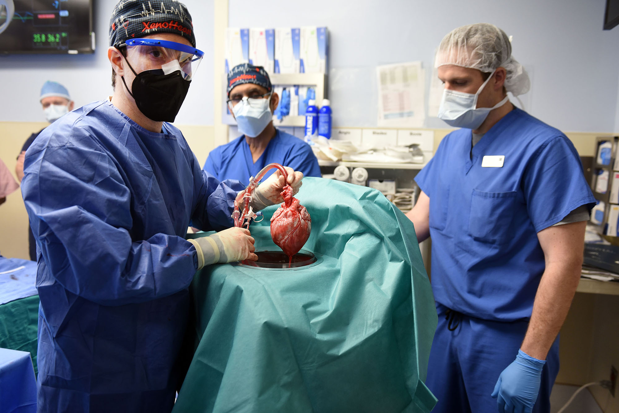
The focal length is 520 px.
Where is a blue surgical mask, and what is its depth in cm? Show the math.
Position in the image: (465, 108)
Edge pixels: (438, 112), (508, 99)
Size in the image = sqrt((508 - 438)**2 + (112 - 99)**2) = 71 px
Actual size ~ 17.7 cm
Distance from the camera = focal length * actual size / size in the image = 520 * 17.7 / 71 = 129.6 cm
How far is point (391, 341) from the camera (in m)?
0.851
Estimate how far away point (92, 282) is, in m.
0.782
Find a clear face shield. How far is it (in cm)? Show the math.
Position in the image: (162, 57)
Edge pixels: (126, 51), (199, 62)
Size in the image = sqrt((199 - 126)**2 + (62 - 51)**2) = 74 px
Actual size ~ 13.1 cm
Distance from the camera = focal length * actual size / size in the image = 520 * 13.1 / 74 = 92.1 cm
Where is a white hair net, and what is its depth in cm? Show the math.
Position in the image: (483, 54)
Edge pixels: (445, 37), (528, 75)
Size in the image = sqrt((528 - 445)**2 + (75 - 37)**2) = 91 px
Actual size ~ 22.2 cm
Distance from the camera = focal length * actual size / size in the image = 520 * 22.2 / 91 = 126.9 cm
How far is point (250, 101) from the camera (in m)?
1.730
